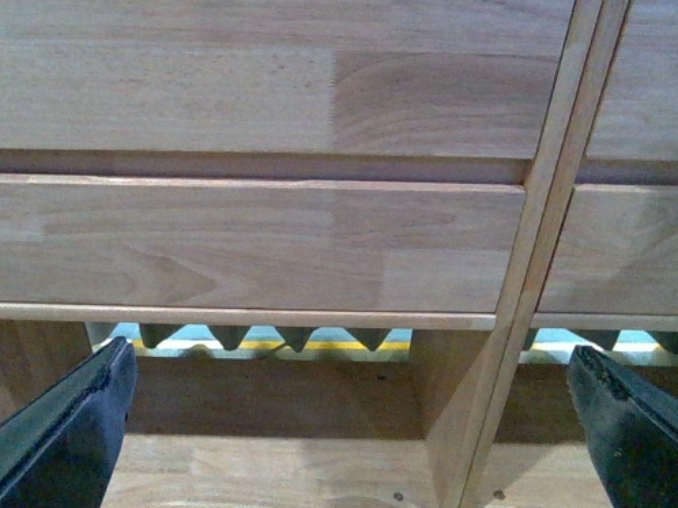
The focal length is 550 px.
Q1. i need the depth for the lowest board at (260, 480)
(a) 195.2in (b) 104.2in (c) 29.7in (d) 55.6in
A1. (c) 29.7in

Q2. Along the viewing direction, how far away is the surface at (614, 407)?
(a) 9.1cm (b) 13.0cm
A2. (a) 9.1cm

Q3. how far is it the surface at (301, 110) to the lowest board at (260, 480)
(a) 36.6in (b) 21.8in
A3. (b) 21.8in

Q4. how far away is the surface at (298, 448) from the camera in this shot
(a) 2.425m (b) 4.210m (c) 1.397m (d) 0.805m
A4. (d) 0.805m

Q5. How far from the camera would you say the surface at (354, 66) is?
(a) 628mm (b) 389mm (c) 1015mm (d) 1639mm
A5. (b) 389mm

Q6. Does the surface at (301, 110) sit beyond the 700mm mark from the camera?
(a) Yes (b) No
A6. (b) No

